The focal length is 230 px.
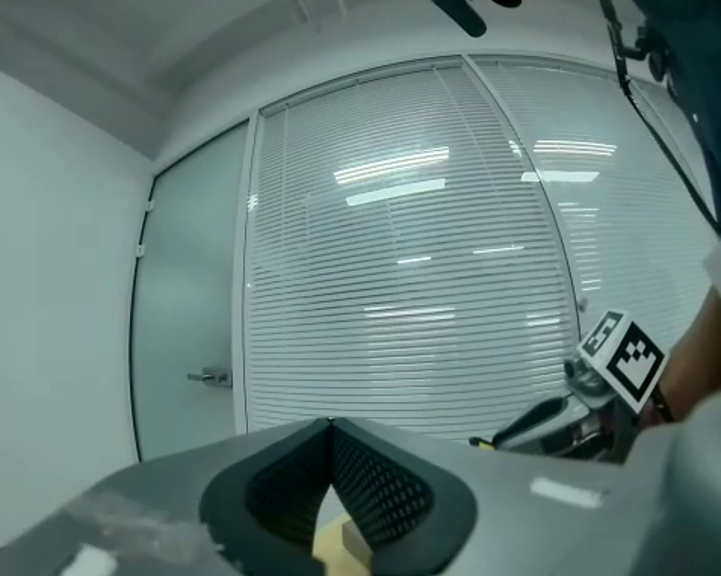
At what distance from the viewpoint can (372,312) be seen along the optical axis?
2.293ft

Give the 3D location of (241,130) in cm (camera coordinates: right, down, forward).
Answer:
(-62.0, -88.5, 101.4)

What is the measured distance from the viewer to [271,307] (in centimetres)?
76.1

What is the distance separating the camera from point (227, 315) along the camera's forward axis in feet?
2.608

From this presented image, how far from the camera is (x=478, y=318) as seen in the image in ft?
2.107

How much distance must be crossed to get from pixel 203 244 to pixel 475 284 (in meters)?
1.117

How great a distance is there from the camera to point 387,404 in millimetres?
632

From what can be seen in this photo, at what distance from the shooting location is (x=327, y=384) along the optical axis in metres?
0.673

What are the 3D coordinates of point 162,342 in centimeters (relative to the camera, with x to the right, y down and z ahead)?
(-98.6, 27.2, 86.9)

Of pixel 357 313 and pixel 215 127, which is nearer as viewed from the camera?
pixel 357 313

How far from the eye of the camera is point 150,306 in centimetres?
93.9

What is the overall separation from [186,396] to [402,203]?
3.948 feet

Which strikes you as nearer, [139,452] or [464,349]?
[464,349]

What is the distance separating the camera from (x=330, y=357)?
69.0cm

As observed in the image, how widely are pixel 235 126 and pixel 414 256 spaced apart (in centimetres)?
123.3

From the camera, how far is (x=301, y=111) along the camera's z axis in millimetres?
951

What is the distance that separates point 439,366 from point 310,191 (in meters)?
0.754

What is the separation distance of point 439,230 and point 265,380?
2.504ft

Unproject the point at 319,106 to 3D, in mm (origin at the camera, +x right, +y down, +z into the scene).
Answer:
(-163, -878, 933)

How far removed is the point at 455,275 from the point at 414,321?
0.599ft

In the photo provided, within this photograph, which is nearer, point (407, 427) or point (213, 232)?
point (407, 427)
